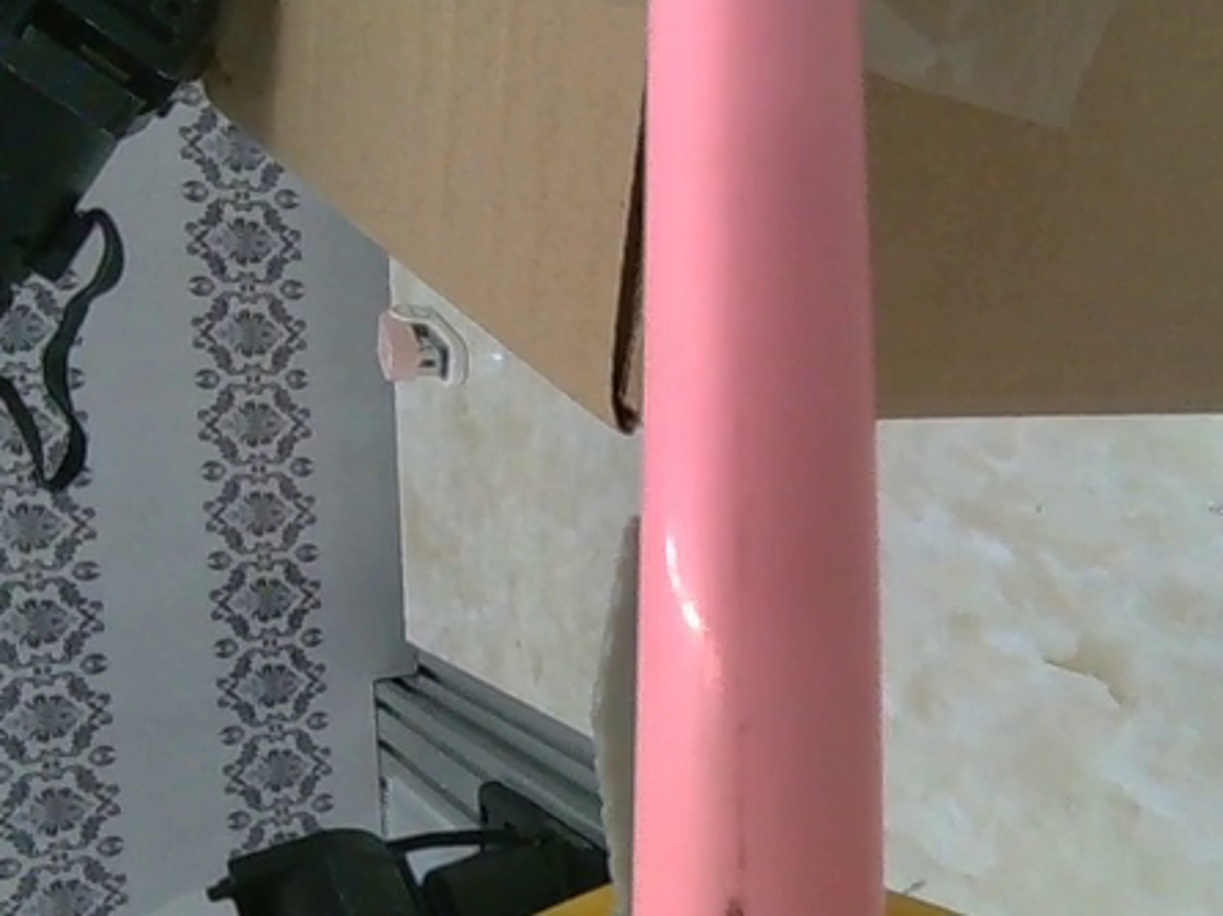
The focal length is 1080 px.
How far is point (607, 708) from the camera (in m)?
0.06
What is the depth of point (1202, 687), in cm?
23.9
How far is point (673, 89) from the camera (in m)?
0.06
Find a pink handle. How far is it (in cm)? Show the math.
Pixel: (760, 810)
Edges: (645, 521), (873, 521)
Apparent size = 873 − 645 = 228 px
Actual size ≈ 1.1 cm
Depth = focal length × actual size / apparent size = 1080 × 1.1 / 228 = 5.2 cm
